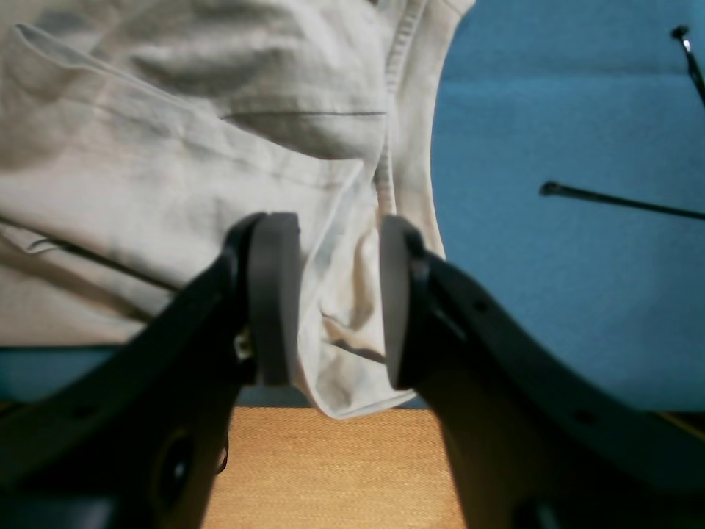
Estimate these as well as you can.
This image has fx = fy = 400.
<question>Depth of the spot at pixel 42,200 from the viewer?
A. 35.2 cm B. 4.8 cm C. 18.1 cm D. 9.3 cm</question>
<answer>C. 18.1 cm</answer>
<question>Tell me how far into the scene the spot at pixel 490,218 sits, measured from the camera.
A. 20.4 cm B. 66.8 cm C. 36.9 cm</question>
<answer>A. 20.4 cm</answer>
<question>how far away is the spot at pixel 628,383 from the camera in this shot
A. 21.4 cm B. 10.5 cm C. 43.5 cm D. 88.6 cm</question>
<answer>A. 21.4 cm</answer>
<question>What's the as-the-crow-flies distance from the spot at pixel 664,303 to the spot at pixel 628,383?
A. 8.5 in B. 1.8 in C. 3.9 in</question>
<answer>B. 1.8 in</answer>
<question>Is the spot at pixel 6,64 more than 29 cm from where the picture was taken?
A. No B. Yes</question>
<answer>A. No</answer>
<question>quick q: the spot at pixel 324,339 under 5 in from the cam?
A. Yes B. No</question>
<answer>B. No</answer>
